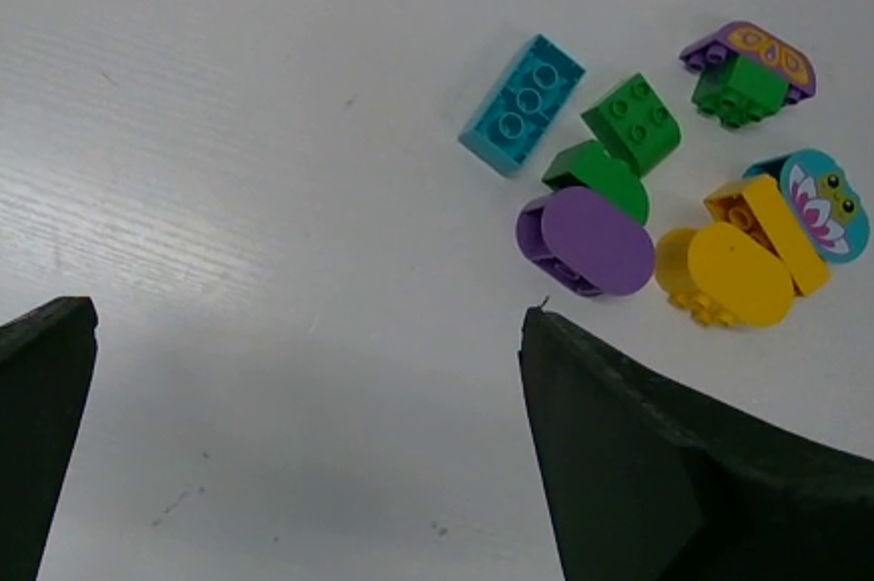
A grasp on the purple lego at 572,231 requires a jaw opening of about 4.5 cm.
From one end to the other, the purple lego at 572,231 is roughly 6.5 cm.
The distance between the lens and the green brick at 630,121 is 39.9 cm.
